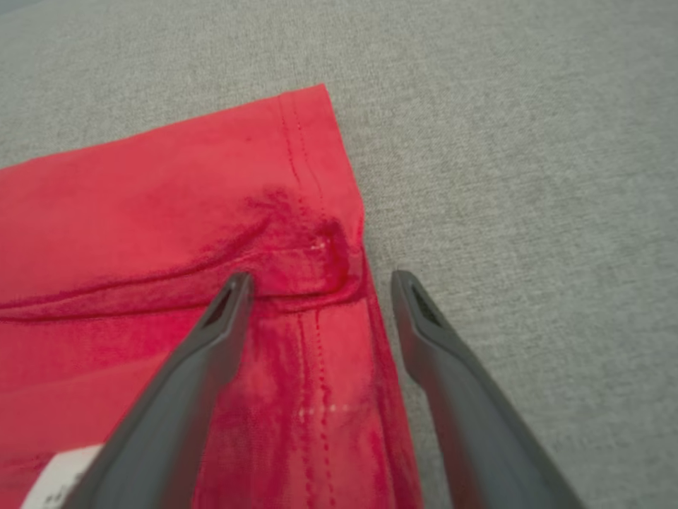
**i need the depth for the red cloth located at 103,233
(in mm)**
112 millimetres.

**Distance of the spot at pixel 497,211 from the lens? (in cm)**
11.7 centimetres.

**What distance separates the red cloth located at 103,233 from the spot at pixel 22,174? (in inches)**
2.4 inches.

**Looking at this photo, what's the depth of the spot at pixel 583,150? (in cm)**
12.6 centimetres.

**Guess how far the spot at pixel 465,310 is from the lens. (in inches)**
4.1 inches.

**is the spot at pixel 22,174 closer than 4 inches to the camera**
No.

